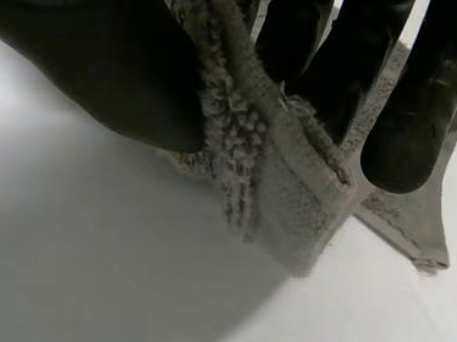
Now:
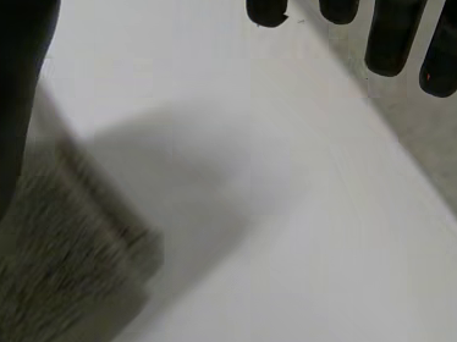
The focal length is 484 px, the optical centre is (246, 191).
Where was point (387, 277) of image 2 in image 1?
out of view
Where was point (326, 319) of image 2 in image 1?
out of view
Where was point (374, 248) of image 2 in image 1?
out of view
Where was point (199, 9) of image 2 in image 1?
out of view
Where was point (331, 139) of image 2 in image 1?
out of view
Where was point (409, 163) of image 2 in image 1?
out of view
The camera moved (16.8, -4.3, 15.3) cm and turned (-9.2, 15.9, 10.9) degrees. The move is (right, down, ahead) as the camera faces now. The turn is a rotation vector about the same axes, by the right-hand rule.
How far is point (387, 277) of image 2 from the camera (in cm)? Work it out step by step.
Match in image 1: out of view, so can't triangulate
Estimated depth ≈ 38.2 cm
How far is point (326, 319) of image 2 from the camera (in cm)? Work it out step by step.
Match in image 1: out of view, so can't triangulate
Estimated depth ≈ 30.4 cm
